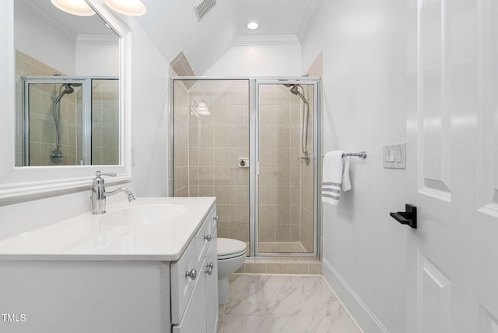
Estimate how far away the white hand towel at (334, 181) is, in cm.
160.2
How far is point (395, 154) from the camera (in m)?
1.103
